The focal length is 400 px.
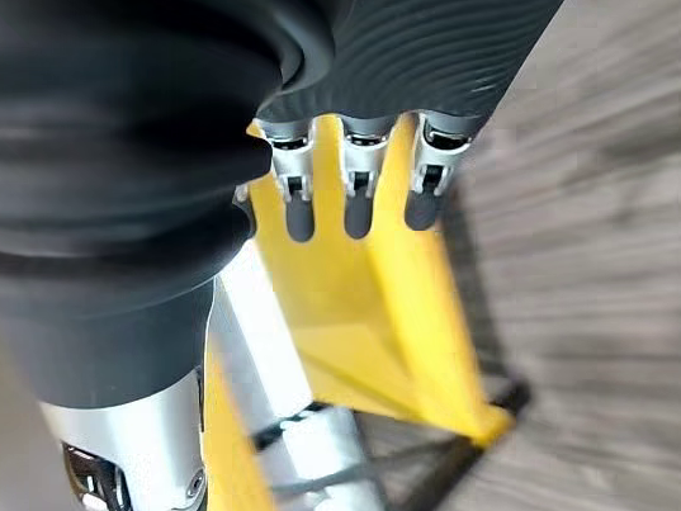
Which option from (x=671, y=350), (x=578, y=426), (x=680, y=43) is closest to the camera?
(x=680, y=43)

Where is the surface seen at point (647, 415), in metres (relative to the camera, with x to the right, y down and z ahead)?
(0.432, 0.226, 0.556)

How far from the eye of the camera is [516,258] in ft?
2.057

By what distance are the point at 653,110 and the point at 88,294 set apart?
590 millimetres

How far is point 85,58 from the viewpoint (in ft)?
0.135

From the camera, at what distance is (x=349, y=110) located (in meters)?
0.104

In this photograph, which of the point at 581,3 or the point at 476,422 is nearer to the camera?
the point at 581,3

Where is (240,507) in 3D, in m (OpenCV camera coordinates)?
(-0.075, 0.189, 0.285)

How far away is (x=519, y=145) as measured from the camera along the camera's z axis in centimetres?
57.9

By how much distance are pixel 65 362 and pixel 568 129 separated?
602mm

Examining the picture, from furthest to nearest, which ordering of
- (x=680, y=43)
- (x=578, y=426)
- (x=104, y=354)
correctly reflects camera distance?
(x=578, y=426) > (x=680, y=43) > (x=104, y=354)

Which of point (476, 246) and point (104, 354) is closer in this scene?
point (104, 354)

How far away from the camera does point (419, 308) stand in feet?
1.834

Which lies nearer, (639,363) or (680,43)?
(680,43)

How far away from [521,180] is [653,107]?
0.162 metres

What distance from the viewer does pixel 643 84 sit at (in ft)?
1.542

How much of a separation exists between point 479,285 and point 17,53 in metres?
0.705

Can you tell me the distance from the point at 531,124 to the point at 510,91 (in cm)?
5.3

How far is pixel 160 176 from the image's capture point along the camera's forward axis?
0.049 meters

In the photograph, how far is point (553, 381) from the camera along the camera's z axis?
2.108 feet

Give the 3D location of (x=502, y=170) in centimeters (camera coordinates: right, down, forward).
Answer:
(23.6, -12.2, 60.4)

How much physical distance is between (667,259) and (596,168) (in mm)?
139

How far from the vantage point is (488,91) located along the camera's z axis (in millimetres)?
104
